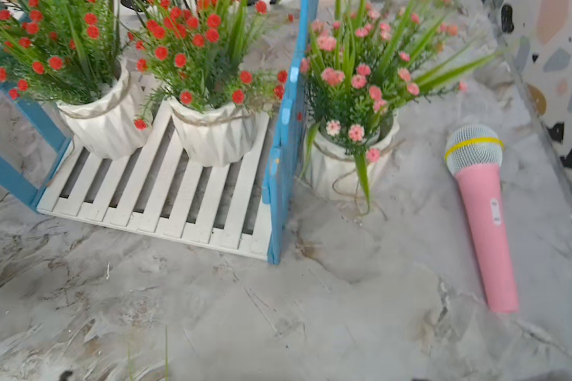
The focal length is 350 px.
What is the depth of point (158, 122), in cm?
43.1
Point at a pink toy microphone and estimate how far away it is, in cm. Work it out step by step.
Location: (472, 157)
Edges: (471, 125), (488, 304)
Size in the image = √((488 − 471)² + (304 − 125)²) = 180 px
Physical size ≈ 16.3 cm
Depth = focal length × physical size / size in the image = 350 × 16.3 / 180 = 31.7 cm
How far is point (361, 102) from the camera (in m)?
0.25
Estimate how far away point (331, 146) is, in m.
0.32
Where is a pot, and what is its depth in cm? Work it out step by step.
Location: (100, 121)
Edges: (79, 138), (143, 94)
Size in the image = √((143 − 79)² + (138 − 94)²) = 78 px
Physical size ≈ 8.2 cm
Depth = focal length × physical size / size in the image = 350 × 8.2 / 78 = 36.8 cm
